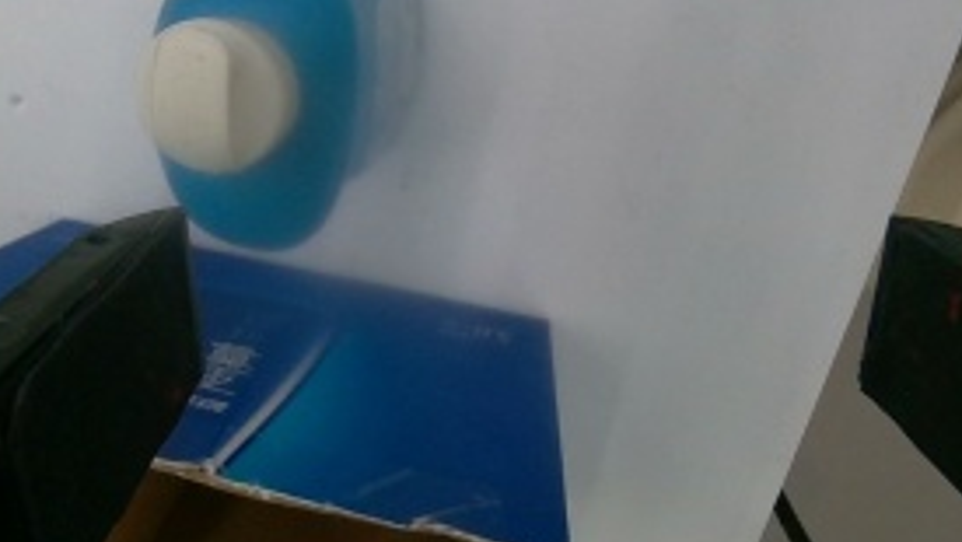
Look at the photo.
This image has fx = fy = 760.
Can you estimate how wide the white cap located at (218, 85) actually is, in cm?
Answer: Around 3.2 cm
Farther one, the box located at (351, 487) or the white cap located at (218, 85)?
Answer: The box
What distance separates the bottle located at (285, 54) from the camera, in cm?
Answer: Around 17.0 cm
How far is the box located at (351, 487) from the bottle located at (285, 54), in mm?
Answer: Around 132 mm
